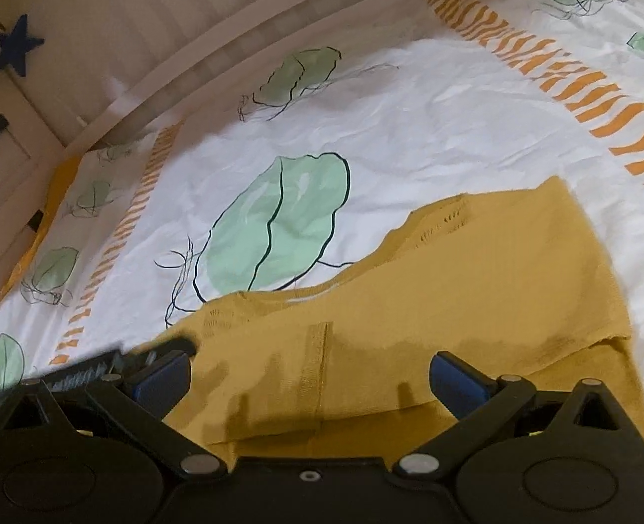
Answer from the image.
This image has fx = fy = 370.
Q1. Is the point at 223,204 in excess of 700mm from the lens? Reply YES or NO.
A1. NO

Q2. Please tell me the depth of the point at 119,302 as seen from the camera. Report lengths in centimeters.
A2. 51.5cm

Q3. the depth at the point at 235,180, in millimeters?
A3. 585mm

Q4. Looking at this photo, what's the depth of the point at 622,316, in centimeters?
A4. 15.9cm

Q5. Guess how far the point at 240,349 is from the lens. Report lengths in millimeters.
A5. 305mm

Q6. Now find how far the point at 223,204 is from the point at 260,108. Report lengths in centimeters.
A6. 32.6cm

